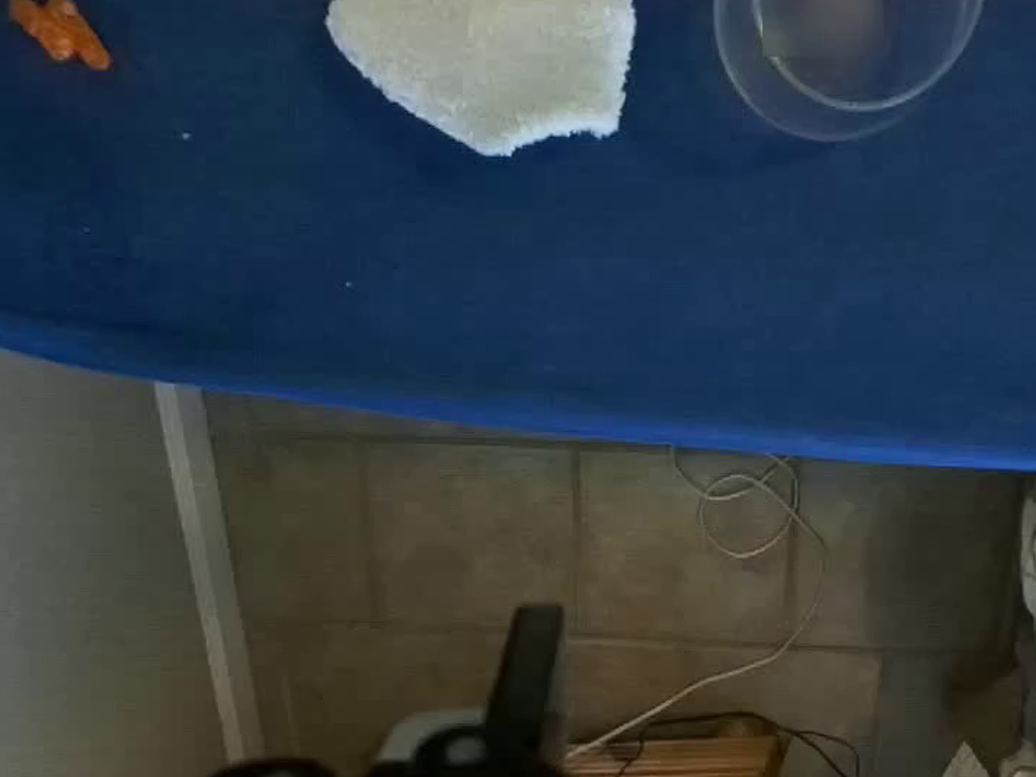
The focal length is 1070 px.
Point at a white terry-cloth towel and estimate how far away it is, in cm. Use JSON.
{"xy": [491, 53], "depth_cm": 42.5}
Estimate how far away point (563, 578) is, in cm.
145.8
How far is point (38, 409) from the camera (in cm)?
114.6
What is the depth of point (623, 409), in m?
0.497
